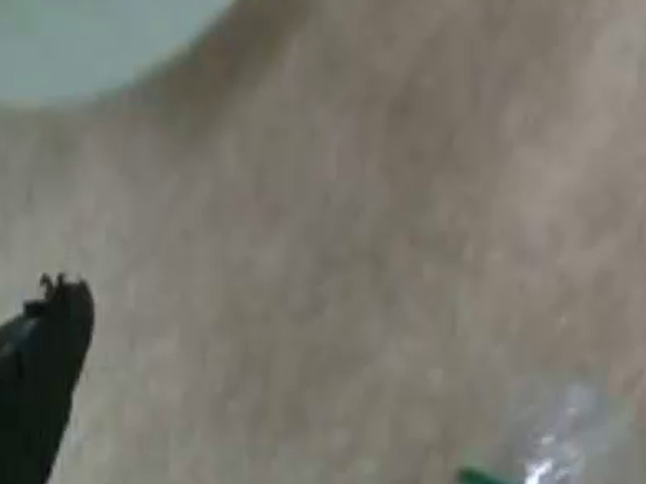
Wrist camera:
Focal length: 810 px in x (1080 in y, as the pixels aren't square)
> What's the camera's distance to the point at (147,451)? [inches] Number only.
13.4
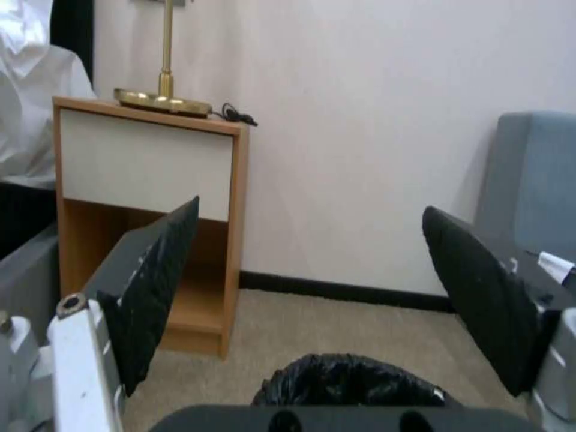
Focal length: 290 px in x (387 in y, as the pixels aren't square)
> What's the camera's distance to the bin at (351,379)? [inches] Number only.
13.7
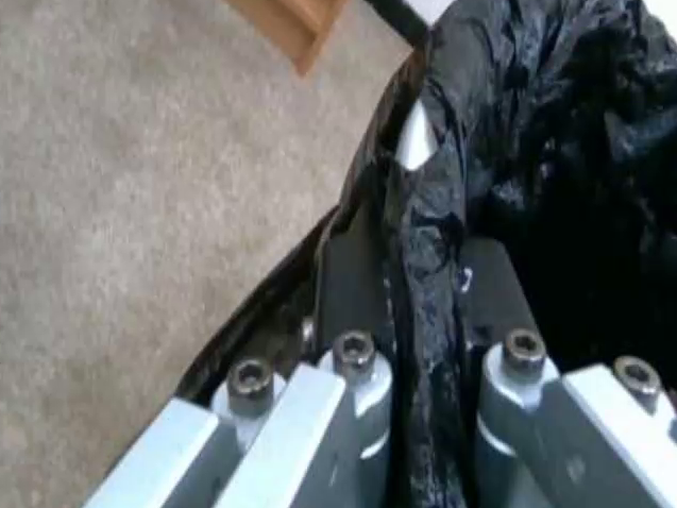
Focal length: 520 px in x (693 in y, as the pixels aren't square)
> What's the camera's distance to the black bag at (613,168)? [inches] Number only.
7.7
